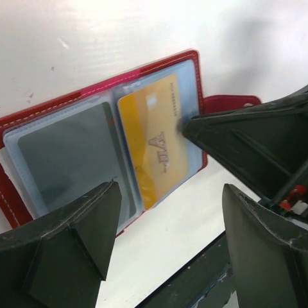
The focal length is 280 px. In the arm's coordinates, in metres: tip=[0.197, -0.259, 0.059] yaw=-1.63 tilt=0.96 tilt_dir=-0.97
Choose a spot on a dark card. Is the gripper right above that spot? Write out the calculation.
Dark card: pixel (63, 157)
Spot straight below the gripper: (119, 166)
Gap right in the picture ~ -0.035 m
Gap up in the picture ~ 0.015 m
Picture right, in the arm's axes = (cos(yaw), sin(yaw)) = (cos(-1.63), sin(-1.63)) = (-0.059, -0.998)
Picture up, in the arm's axes = (-sin(yaw), cos(yaw)) = (0.998, -0.059)
Move = gap right * picture right + gap up * picture up = -0.035 * (-0.059, -0.998) + 0.015 * (0.998, -0.059) = (0.017, 0.034) m
Target = tip + move = (0.197, -0.259) + (0.017, 0.034) = (0.214, -0.225) m
Length of the move = sqrt(0.017**2 + 0.034**2) = 0.038 m
Lined up (within 0.02 m)? 0.038 >= 0.02, so no
